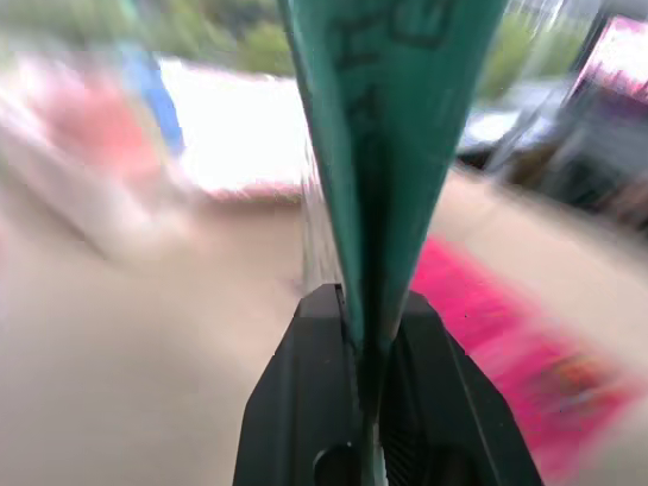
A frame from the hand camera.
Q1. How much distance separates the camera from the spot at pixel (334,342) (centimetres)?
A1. approximately 6.8 cm

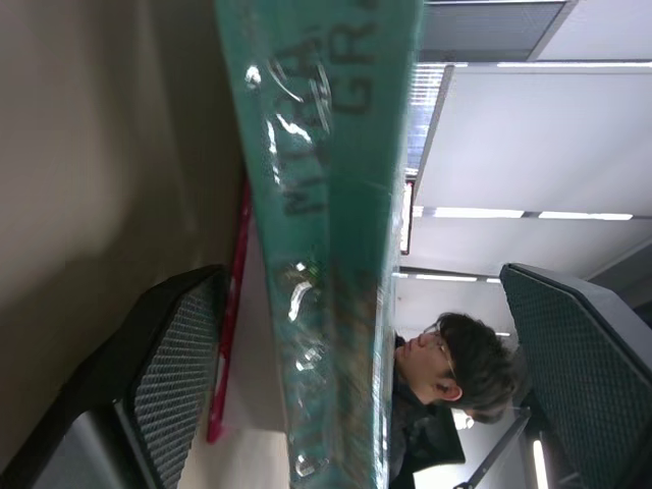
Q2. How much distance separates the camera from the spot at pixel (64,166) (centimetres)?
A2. approximately 6.6 cm

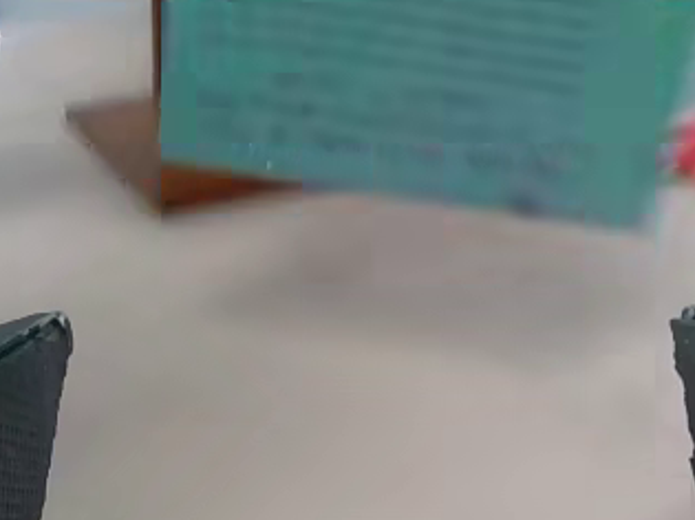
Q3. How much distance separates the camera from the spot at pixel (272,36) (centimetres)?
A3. approximately 28.5 cm

